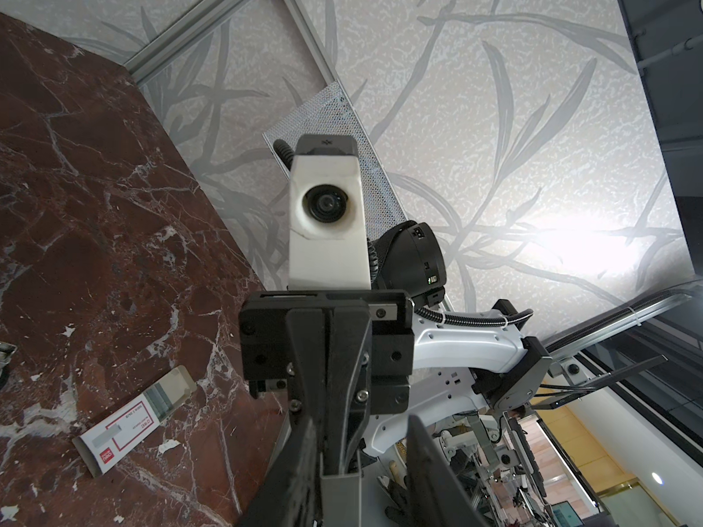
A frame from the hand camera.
Taking depth into account, what's the distance between the point at (x=477, y=56) and the point at (x=511, y=356)?
The 3D distance between the point at (x=477, y=56) and the point at (x=511, y=356) comes to 23.5 inches.

Depth reading at the point at (x=477, y=56)?
Along the camera's viewing axis, the point at (x=477, y=56) is 24.8 inches out.

Which lies at a shorter distance from the camera: the point at (x=333, y=484) or the point at (x=128, y=281)?
Out of the point at (x=333, y=484) and the point at (x=128, y=281), closest to the camera is the point at (x=333, y=484).

